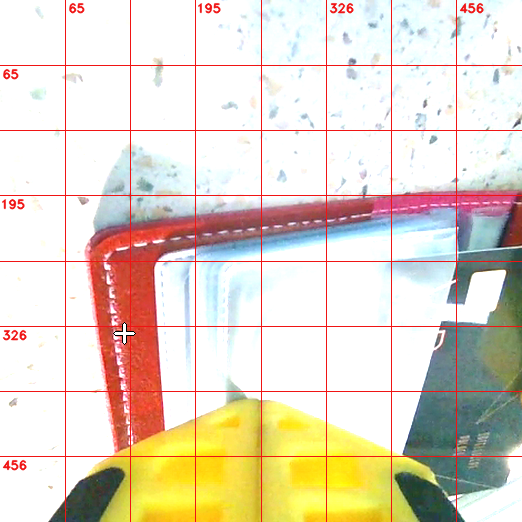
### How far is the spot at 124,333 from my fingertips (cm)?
About 3.6 centimetres.

